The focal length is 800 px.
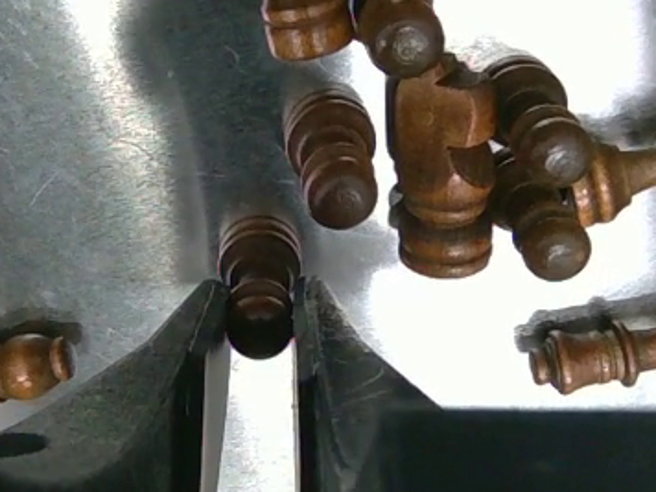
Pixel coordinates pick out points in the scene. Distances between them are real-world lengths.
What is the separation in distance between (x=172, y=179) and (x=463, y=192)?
5.3 centimetres

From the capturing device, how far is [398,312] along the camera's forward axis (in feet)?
0.549

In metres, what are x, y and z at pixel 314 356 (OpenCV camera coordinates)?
(-0.002, 0.014, 0.102)

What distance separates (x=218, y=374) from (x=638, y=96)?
0.090 m

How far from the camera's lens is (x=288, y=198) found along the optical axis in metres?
0.151

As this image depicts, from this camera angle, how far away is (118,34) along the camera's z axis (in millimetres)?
132

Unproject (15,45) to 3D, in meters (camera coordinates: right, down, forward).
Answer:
(-0.053, -0.034, 0.131)

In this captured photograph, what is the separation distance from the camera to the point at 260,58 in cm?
13.6

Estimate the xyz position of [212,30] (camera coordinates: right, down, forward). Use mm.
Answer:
(-20, -36, 133)

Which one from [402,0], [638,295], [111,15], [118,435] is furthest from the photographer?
[638,295]

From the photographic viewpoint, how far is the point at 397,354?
17.3 centimetres

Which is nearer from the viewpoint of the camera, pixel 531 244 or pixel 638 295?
pixel 531 244

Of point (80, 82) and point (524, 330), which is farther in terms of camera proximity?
point (524, 330)

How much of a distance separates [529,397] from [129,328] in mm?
89

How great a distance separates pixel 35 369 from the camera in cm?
15.2

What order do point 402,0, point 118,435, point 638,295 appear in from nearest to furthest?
point 118,435, point 402,0, point 638,295

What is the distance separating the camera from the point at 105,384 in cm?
9.4

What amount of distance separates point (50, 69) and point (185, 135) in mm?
26

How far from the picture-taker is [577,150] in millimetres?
120

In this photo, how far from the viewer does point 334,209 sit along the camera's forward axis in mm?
123

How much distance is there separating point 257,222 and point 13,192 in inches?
1.78

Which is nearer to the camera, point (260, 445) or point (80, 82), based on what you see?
point (80, 82)

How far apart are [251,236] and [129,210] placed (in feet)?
0.077
